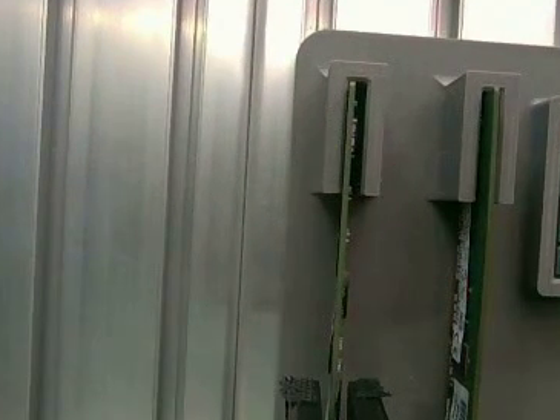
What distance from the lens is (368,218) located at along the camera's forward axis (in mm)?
182

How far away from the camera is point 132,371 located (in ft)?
0.623

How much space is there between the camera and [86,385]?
0.623ft

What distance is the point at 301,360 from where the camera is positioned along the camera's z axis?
184 millimetres

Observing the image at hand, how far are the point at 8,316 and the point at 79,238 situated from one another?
0.106ft

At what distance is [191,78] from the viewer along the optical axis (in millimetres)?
190

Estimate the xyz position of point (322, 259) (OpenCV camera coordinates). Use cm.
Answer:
(1.3, 1.5, 18.3)

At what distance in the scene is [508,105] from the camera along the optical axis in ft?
0.518

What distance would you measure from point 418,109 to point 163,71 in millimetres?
79

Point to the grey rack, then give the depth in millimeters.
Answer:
(408, 325), 182 millimeters

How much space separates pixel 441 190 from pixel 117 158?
99 millimetres

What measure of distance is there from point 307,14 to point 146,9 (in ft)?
0.164

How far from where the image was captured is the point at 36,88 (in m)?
0.188

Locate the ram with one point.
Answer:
(342, 249)

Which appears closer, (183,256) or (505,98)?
(505,98)

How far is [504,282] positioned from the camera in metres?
0.181

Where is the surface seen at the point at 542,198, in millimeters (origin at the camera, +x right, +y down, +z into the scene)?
(77, -3, 172)

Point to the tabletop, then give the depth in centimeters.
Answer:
(111, 233), 18.9 centimeters

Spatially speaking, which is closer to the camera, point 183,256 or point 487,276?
point 487,276
